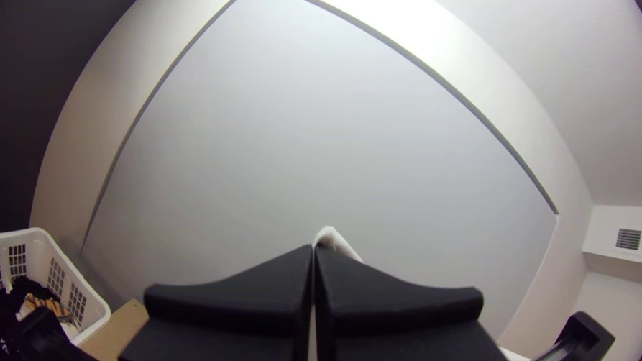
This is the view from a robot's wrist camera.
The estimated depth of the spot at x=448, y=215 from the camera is 0.782 meters.
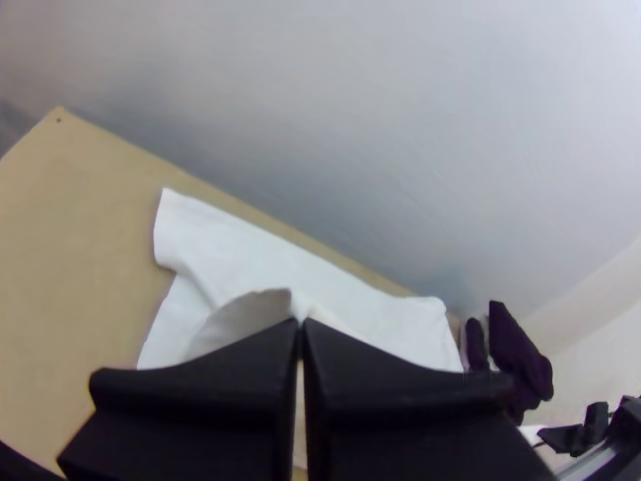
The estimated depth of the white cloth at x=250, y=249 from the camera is 0.402 meters.
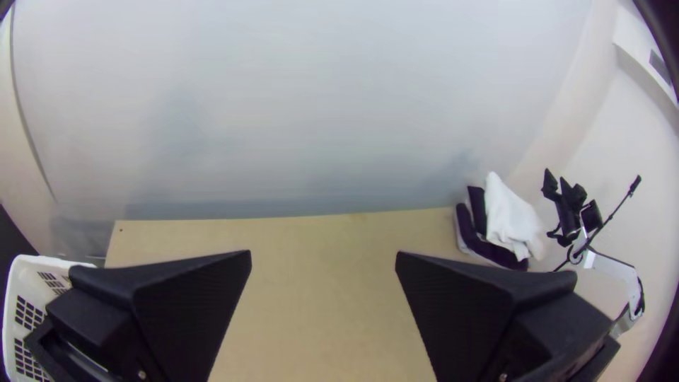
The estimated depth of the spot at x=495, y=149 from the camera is 0.765 meters.
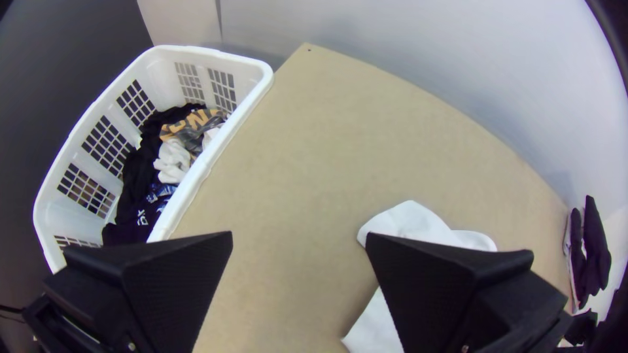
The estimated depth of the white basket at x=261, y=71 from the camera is 0.375 meters.
